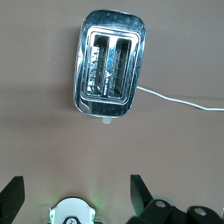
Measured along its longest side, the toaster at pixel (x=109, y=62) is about 24.2cm.
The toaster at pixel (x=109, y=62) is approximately 15.3cm in width.
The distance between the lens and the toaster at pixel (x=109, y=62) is 42.0cm.
